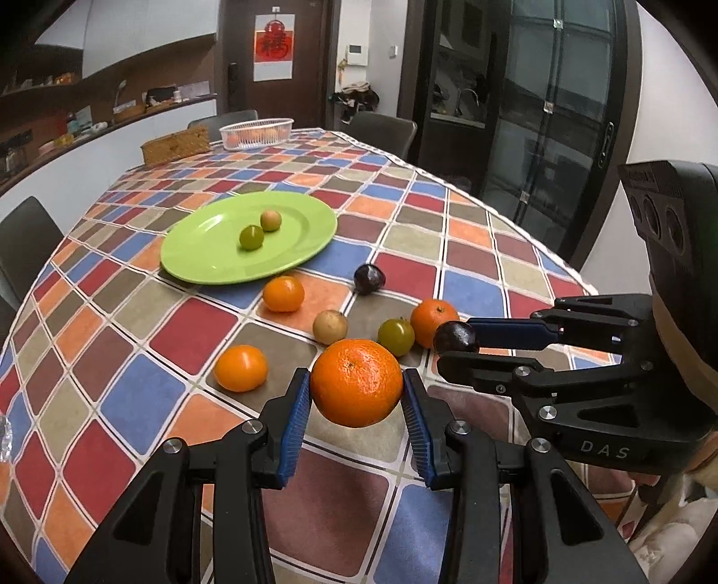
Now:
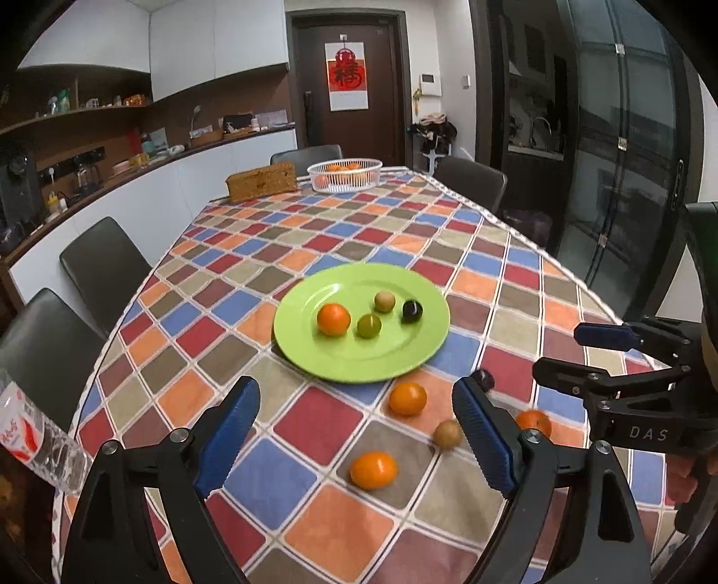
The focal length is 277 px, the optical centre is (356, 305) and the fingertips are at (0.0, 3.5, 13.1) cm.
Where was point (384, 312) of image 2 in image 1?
[270, 231]
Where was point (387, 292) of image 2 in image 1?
[272, 211]
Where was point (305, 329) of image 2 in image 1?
[189, 250]
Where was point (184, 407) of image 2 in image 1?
[76, 340]
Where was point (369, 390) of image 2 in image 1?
[245, 295]
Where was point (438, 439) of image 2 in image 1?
[317, 333]
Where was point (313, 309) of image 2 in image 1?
[200, 235]
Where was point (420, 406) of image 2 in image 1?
[297, 301]
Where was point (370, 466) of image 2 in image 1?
[235, 362]
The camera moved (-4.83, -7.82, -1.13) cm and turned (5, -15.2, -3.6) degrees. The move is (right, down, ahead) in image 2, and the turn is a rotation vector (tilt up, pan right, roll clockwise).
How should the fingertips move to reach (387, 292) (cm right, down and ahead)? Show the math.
In image 1: (272, 211)
Lens distortion: too large to triangulate
Estimated depth ≈ 35.8 cm
Right of the camera = (x − centre x) × depth / focal length = (387 − 356) × 35.8 / 277 = 4.0 cm
Down from the camera = (y − centre y) × depth / focal length = (292 − 305) × 35.8 / 277 = -1.7 cm
Offset = (right, down, depth) − fingertips = (4.0, -1.7, 35.8) − (0.0, 3.5, 13.1) = (4.0, -5.2, 22.7) cm
Between the fingers? no
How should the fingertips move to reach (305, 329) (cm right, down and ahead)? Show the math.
In image 1: (189, 250)
Lens distortion: too large to triangulate
Estimated depth ≈ 33.9 cm
Right of the camera = (x − centre x) × depth / focal length = (305 − 356) × 33.9 / 277 = -6.2 cm
Down from the camera = (y − centre y) × depth / focal length = (329 − 305) × 33.9 / 277 = 2.9 cm
Offset = (right, down, depth) − fingertips = (-6.2, 2.9, 33.9) − (0.0, 3.5, 13.1) = (-6.2, -0.6, 20.8) cm
Between the fingers? no
